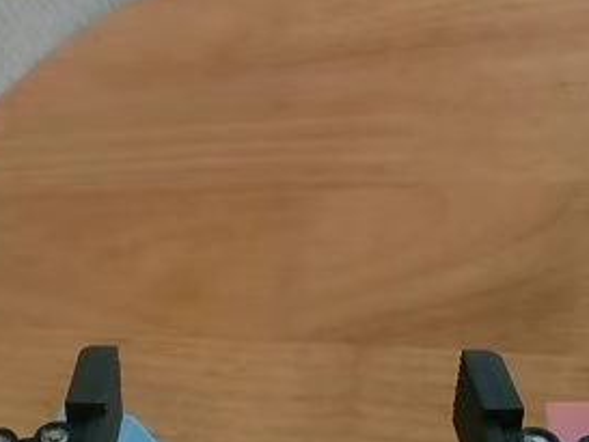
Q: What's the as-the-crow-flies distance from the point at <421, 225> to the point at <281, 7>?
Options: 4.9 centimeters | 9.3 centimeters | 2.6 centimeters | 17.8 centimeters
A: 17.8 centimeters
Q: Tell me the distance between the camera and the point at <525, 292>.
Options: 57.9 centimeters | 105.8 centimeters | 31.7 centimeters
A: 31.7 centimeters
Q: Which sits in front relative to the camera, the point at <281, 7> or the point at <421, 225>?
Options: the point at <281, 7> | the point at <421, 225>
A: the point at <421, 225>
